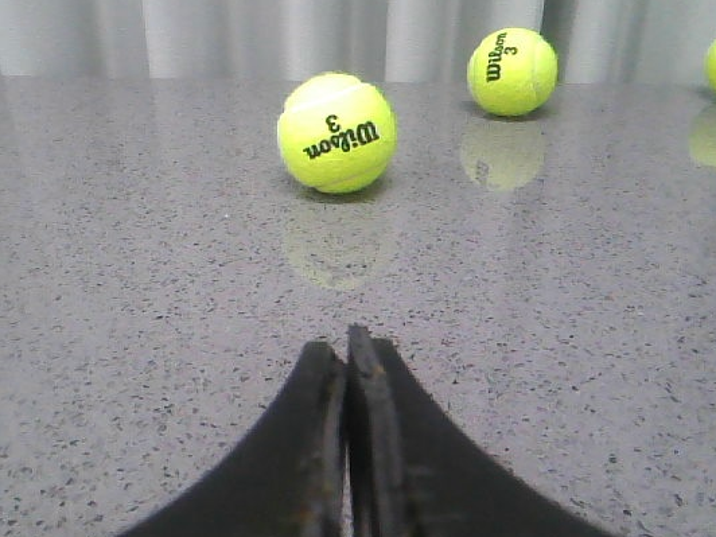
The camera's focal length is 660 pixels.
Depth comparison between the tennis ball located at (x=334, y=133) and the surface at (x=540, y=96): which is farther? The surface at (x=540, y=96) is the farther one.
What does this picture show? It shows Wilson tennis balls resting on a speckled grey surface, with my dark gripper in the foreground.
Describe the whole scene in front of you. Bright yellow-green tennis balls sit on a shiny, speckled grey surface, with one of them cut off by the right edge of the view. Behind them is a pale, panelled backdrop, and my dark gripper fingers reach in from the bottom.
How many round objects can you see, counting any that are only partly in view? There are three.
